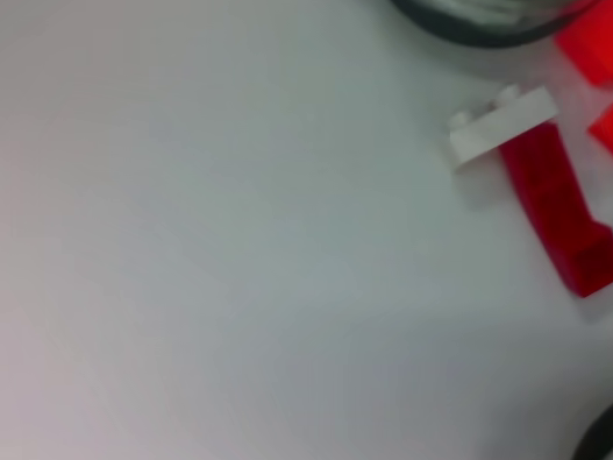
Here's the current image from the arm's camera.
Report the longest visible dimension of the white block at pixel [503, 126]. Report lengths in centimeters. About 3 cm.
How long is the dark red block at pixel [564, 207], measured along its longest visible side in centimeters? Estimated 5 cm.
